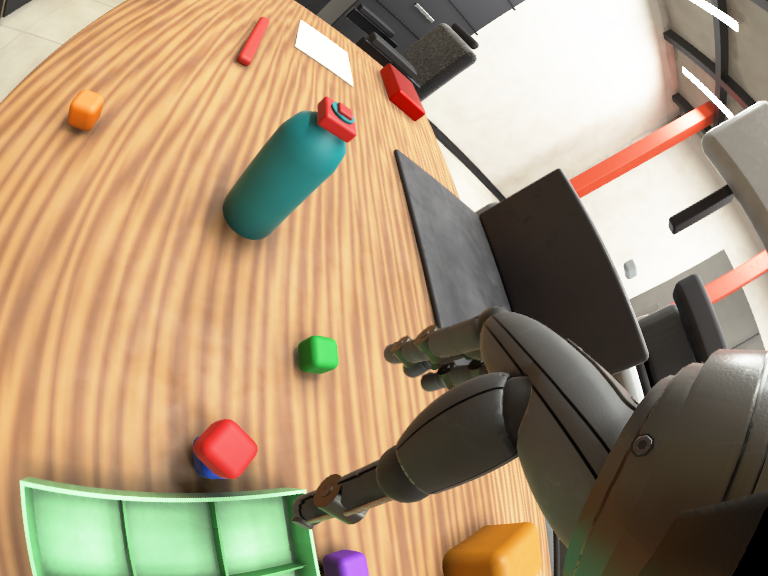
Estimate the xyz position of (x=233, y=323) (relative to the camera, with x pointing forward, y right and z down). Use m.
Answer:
(0.290, -0.142, 0.034)

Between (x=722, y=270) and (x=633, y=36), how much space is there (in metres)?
3.60

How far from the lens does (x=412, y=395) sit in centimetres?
44.0

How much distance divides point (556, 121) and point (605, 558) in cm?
550.7

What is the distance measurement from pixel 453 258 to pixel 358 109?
0.43m

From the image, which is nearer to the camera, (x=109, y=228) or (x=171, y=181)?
(x=109, y=228)

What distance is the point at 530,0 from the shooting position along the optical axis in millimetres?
2471

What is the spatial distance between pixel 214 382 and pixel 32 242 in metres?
0.21

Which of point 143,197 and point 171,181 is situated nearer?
point 143,197

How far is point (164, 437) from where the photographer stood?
0.649 ft

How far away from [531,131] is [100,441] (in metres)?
5.44

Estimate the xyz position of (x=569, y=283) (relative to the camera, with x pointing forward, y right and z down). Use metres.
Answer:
(0.762, 0.478, -0.012)

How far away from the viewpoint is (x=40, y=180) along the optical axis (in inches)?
6.73

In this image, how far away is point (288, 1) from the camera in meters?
0.78

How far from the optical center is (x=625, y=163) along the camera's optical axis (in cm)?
357.1

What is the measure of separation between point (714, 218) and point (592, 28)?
341.5cm

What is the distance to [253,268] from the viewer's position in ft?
1.10

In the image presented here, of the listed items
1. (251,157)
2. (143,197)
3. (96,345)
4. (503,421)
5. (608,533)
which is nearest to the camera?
(608,533)

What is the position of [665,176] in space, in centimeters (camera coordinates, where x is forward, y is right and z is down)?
(395.9, 477.1, -189.0)

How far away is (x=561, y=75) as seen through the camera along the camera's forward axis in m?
3.40

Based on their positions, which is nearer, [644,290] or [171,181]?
[171,181]

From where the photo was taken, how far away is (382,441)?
1.191 ft

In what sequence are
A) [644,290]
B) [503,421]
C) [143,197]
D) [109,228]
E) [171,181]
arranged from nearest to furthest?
1. [503,421]
2. [109,228]
3. [143,197]
4. [171,181]
5. [644,290]
